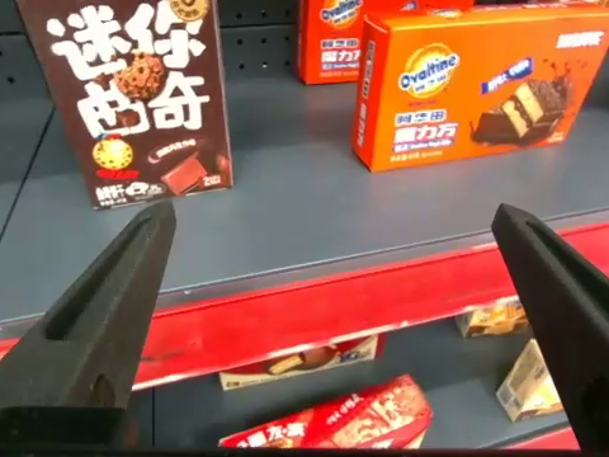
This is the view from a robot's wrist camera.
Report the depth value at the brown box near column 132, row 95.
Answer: 23.7 cm.
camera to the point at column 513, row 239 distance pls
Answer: 11.0 cm.
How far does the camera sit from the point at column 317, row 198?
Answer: 28.7 cm.
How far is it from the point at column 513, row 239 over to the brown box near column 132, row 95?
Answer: 21.5 cm.
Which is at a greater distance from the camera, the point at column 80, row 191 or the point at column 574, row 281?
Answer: The point at column 80, row 191.
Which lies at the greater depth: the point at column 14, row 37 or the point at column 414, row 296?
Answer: The point at column 14, row 37.
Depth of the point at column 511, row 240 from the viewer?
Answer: 11.1 cm.
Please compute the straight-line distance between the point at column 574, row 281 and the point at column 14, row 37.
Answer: 48.8 cm.
